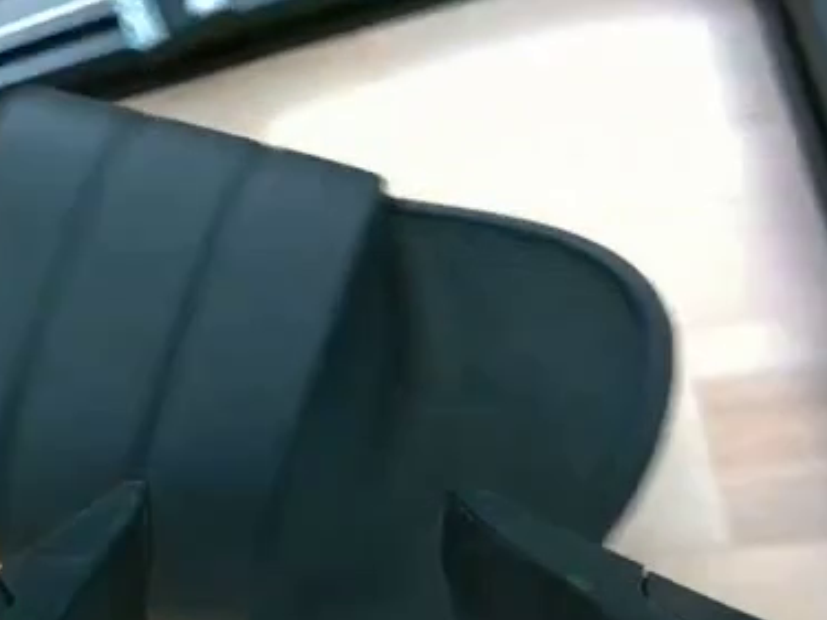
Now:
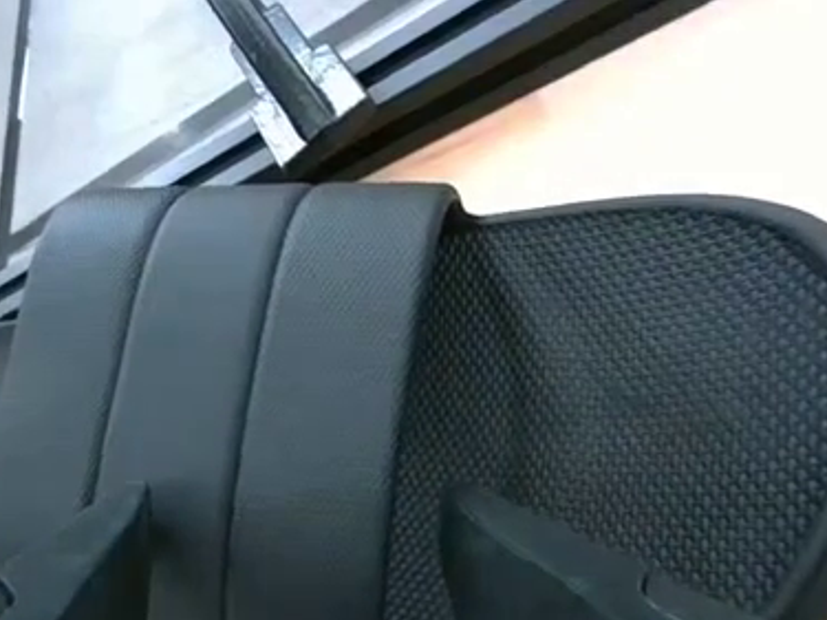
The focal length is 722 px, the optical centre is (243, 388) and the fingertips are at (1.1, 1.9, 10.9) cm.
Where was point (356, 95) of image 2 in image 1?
[218, 1]
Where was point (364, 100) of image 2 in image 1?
[227, 9]
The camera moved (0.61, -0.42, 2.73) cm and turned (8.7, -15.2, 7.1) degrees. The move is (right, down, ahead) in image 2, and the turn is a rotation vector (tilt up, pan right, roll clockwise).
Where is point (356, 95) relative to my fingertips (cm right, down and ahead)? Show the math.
Match in image 1: (218, 1)
Lens distortion: small
With the camera's turn undone = (218, 1) rotated by (-8.7, 15.2, -7.1) degrees = (368, 121)
Parallax in y = 121 - 95 = 26 px
Pixels from centre = 121 - 388 = -267 px
Depth = (focal length · move down - pixels from centre · move ahead) / parallax = (722 · (-0.42) - (-267) · 2.73) / 26 = (-303.24 - (-728.91)) / 26 = 425.67 / 26 = 16.4 cm
Right of the camera = (x - centre x) · depth / focal length = (356 - 243) · 16.4 / 722 = 2.6 cm
Down from the camera = (y - centre y) · depth / focal length = (95 - 388) · 16.4 / 722 = -6.7 cm
Offset = (right, down, depth) - fingertips = (2.6, -6.7, 16.4) - (1.1, 1.9, 10.9) = (1.5, -8.6, 5.5) cm
Would closing now pinch that exact spot? no
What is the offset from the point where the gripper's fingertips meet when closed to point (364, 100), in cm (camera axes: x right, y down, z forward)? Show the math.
Match in image 1: (227, 9)
Lens distortion: small
With the camera's turn undone = (227, 9) rotated by (-8.7, 15.2, -7.1) degrees = (378, 126)
Parallax in y = 126 - 100 = 26 px
Pixels from centre = 126 - 388 = -262 px
Depth = (focal length · move down - pixels from centre · move ahead) / parallax = (722 · (-0.42) - (-262) · 2.73) / 26 = (-303.24 - (-715.26)) / 26 = 412.02 / 26 = 15.8 cm
Right of the camera = (x - centre x) · depth / focal length = (364 - 243) · 15.8 / 722 = 2.6 cm
Down from the camera = (y - centre y) · depth / focal length = (100 - 388) · 15.8 / 722 = -6.3 cm
Offset = (right, down, depth) - fingertips = (2.6, -6.3, 15.8) - (1.1, 1.9, 10.9) = (1.5, -8.2, 4.9) cm
Would closing now pinch that exact spot? no
